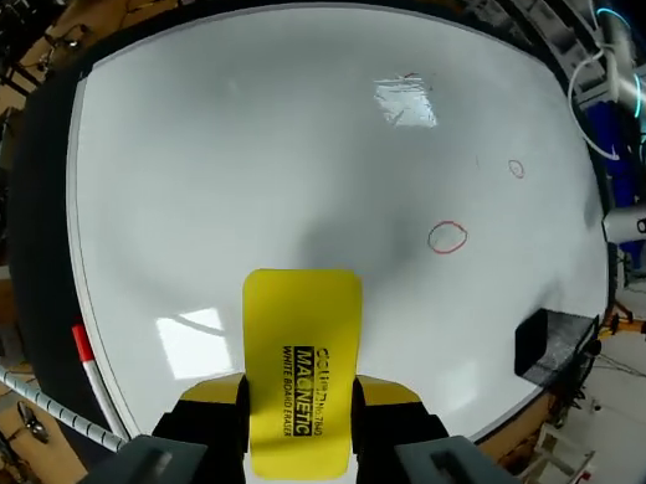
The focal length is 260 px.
Tell me the distance from the camera to the spot at (296, 425). In cm, please. Tell me briefly.
Answer:
Around 8.5 centimetres.
What depth would a depth sensor at the camera report for the spot at (142, 364) in cm? Tell me briefly.
Answer:
That's 17.3 centimetres.
Can you tell how far the spot at (314, 123) is from the camera in cm? Tell me briefly.
Answer:
21.4 centimetres.
